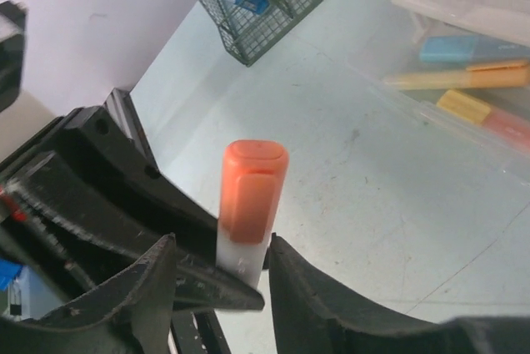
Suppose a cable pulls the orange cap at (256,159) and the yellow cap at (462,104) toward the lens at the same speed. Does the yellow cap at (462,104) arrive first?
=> No
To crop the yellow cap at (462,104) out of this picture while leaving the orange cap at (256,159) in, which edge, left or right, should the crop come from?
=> Right
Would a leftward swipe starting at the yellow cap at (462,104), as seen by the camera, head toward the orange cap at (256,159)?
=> Yes
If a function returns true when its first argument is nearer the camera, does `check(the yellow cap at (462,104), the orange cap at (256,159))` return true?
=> No
